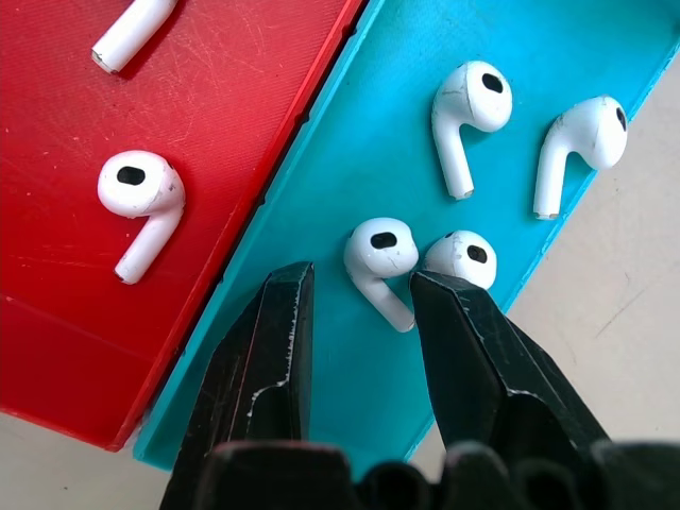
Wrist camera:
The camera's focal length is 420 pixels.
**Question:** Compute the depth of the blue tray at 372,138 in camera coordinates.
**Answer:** about 4.0 in

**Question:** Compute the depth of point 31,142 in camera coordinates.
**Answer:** about 3.7 in

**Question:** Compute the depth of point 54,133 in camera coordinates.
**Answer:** about 3.7 in

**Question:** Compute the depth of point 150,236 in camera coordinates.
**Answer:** about 3.7 in

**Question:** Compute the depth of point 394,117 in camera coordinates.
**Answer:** about 4.0 in

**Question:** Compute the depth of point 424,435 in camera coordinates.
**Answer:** about 4.5 in

